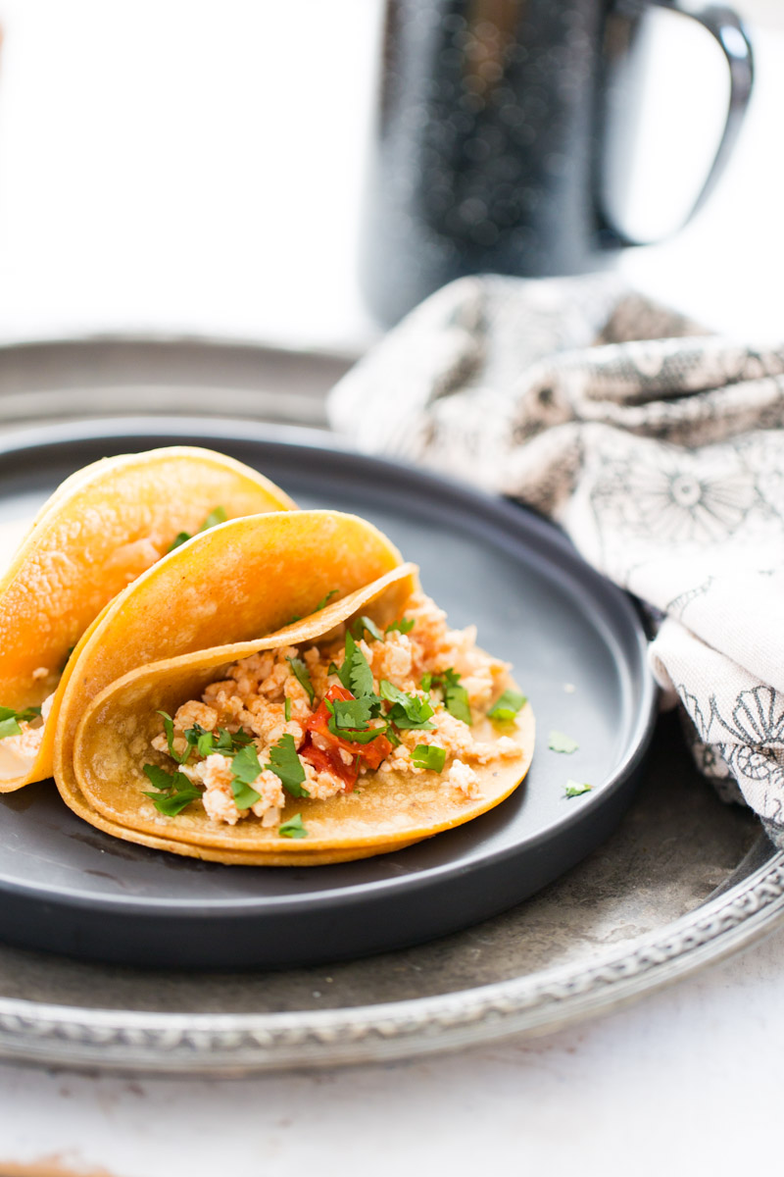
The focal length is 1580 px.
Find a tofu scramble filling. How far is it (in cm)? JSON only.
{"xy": [335, 719], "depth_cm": 47.1}
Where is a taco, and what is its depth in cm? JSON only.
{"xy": [307, 738], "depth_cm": 47.3}
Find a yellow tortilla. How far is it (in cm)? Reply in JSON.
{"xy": [323, 819], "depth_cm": 45.2}
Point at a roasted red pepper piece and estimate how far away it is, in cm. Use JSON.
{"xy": [339, 742], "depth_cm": 47.2}
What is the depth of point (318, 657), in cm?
49.9
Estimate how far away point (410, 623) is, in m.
0.512
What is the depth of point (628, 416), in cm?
59.0
